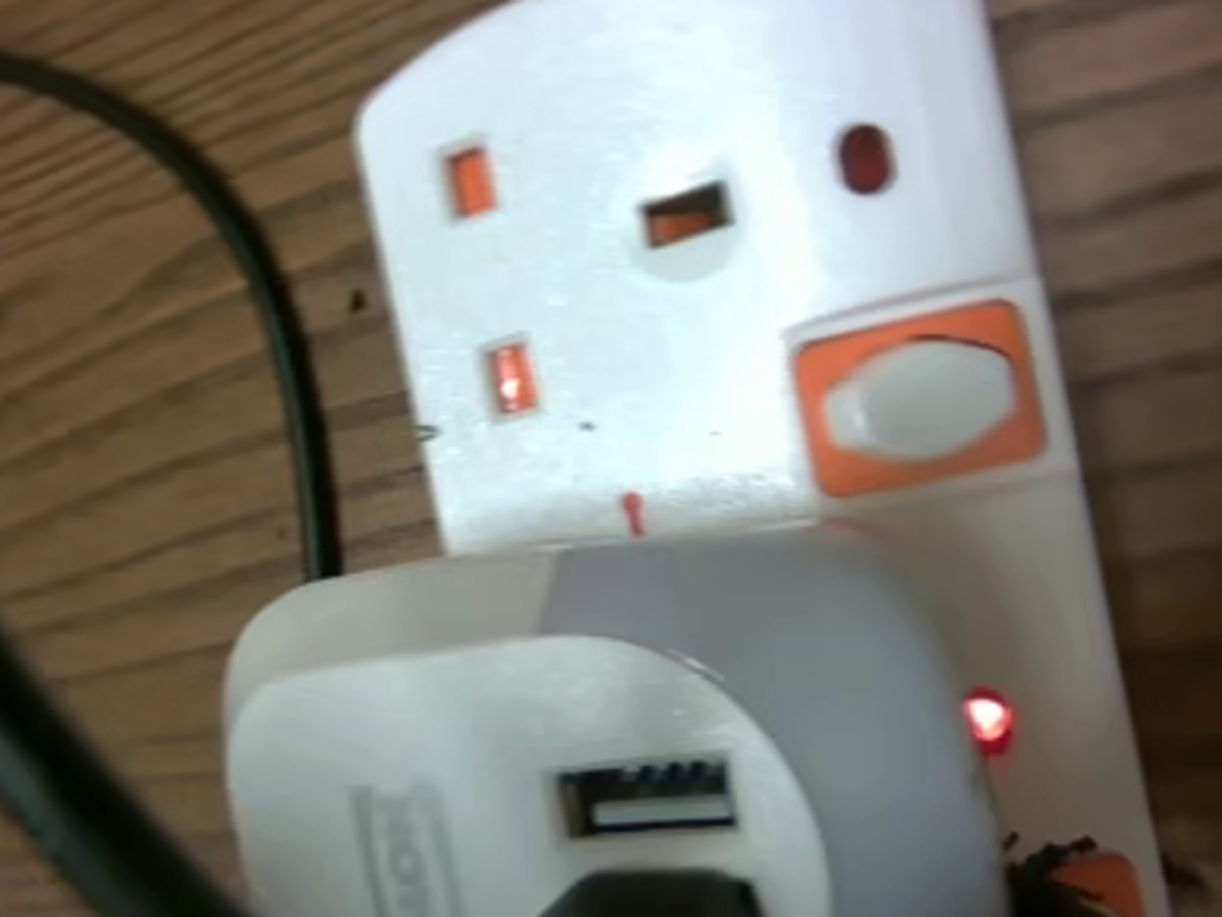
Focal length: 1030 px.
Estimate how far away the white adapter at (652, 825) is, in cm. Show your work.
Actual size ≈ 6.2 cm
Opposite edges: (245, 861), (988, 796)
Size in pixels = √((988 − 245)² + (861 − 796)²) = 746 px
Distance = focal length × actual size / size in pixels = 1030 × 6.2 / 746 = 8.6 cm
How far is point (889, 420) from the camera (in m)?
0.10
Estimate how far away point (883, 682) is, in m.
0.07
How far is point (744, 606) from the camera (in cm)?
7.5
